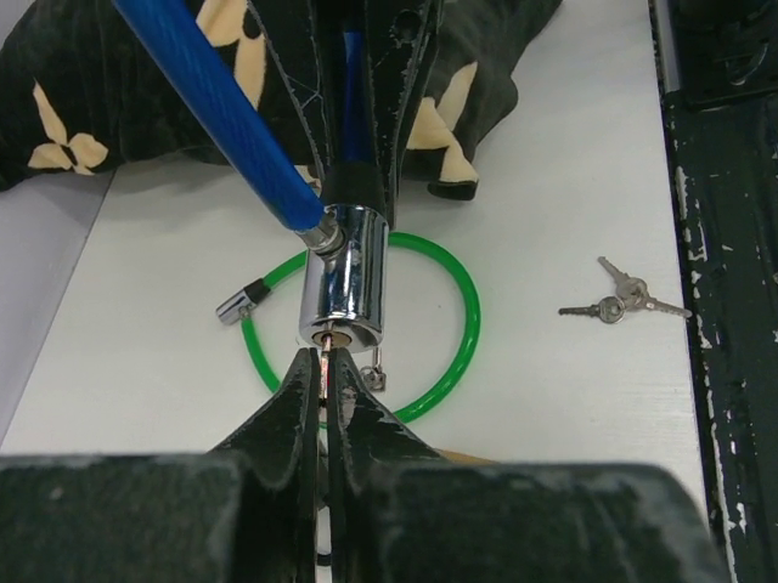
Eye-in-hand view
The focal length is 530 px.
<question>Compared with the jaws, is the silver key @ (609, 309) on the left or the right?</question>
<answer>Right</answer>
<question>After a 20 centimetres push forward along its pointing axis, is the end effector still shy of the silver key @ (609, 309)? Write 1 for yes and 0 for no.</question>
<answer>0</answer>
